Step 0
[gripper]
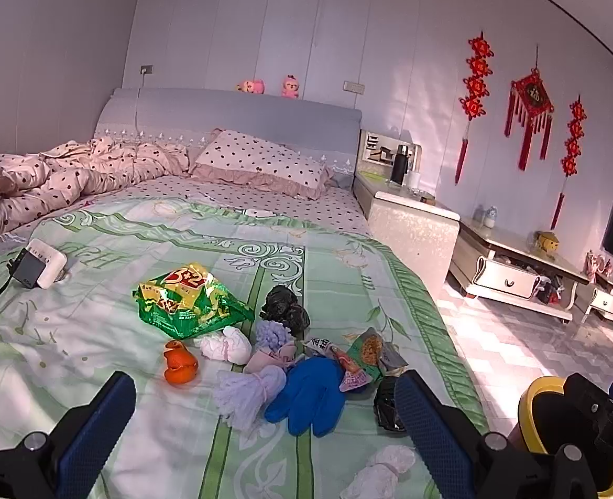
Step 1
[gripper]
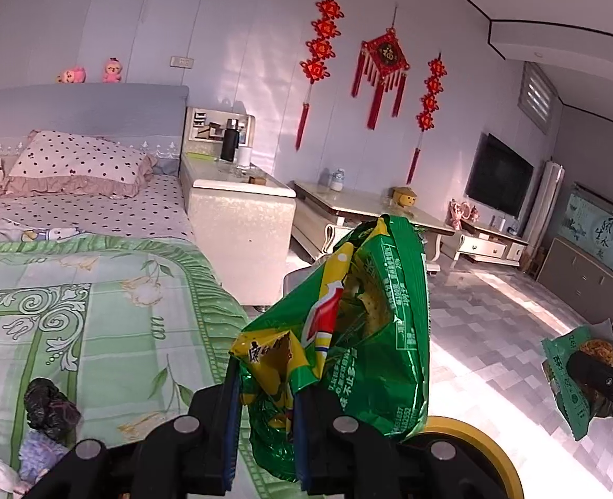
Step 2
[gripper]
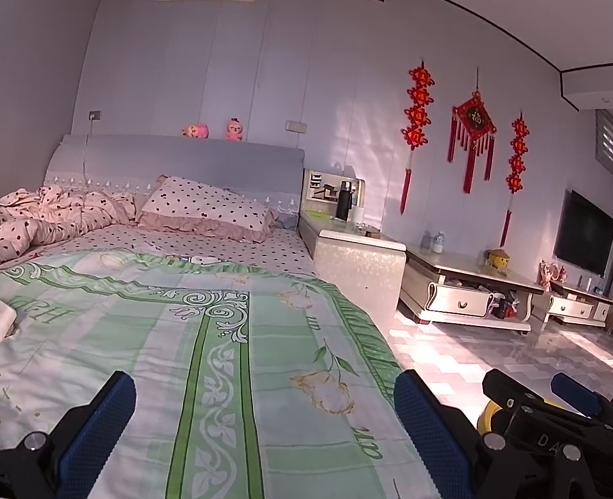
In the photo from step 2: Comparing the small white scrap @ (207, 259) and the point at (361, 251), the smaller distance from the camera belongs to the small white scrap @ (207, 259).
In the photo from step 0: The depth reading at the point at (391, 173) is 2.20 m.
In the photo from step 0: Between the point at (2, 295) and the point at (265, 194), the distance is 1.46 m.
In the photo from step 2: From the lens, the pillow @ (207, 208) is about 1.79 m away.
